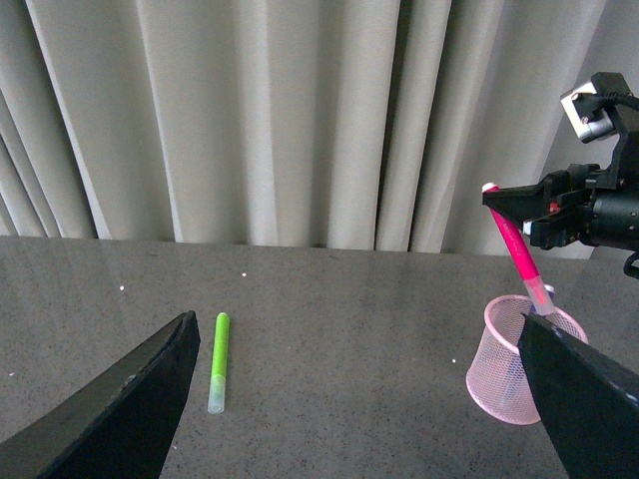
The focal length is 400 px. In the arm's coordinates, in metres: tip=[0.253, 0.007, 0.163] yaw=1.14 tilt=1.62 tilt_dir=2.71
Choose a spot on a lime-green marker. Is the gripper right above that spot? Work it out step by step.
Lime-green marker: pixel (218, 362)
Where the gripper would land: below the picture
Error right in the picture ≈ -0.111 m
Error up in the picture ≈ 0.243 m
Picture right, in the arm's axes = (cos(yaw), sin(yaw)) = (cos(1.14), sin(1.14)) = (0.418, 0.909)
Picture up, in the arm's axes = (-sin(yaw), cos(yaw)) = (-0.909, 0.418)
Move = error right * picture right + error up * picture up = -0.111 * (0.418, 0.909) + 0.243 * (-0.909, 0.418) = (-0.267, 0.001) m
New position = tip + move = (0.253, 0.007) + (-0.267, 0.001) = (-0.014, 0.008) m
Distance to move = sqrt((-0.267)^2 + 0.001^2) = 0.267 m
Lined up (within 0.02 m)? 0.267 >= 0.02, so no
